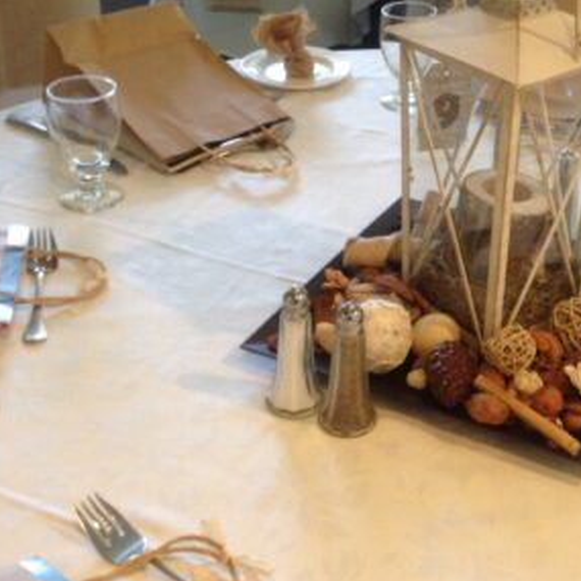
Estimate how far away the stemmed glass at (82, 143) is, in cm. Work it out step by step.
Edge pixels: (78, 74), (91, 213)
True size ≈ 14.2 cm
Apparent size = √((91 - 78)² + (213 - 74)²) = 140 px
Focal length ≈ 1040 px
Distance from the camera = focal length × true size / apparent size = 1040 × 14.2 / 140 = 105.5 cm
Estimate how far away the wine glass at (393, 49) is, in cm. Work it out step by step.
Edge pixels: (425, 2), (382, 104)
True size ≈ 14.0 cm
Apparent size = √((425 - 382)² + (104 - 2)²) = 111 px
Distance from the camera = focal length × true size / apparent size = 1040 × 14.0 / 111 = 131.2 cm
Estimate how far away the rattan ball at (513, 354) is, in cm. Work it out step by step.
Edge pixels: (487, 361), (533, 336)
True size ≈ 3.9 cm
Apparent size = √((533 - 487)² + (361 - 336)²) = 52 px
Distance from the camera = focal length × true size / apparent size = 1040 × 3.9 / 52 = 78.0 cm
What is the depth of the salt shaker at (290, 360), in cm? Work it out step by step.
Edge pixels: (304, 287), (284, 417)
True size ≈ 9.8 cm
Apparent size = √((304 - 284)² + (417 - 287)²) = 132 px
Distance from the camera = focal length × true size / apparent size = 1040 × 9.8 / 132 = 77.2 cm
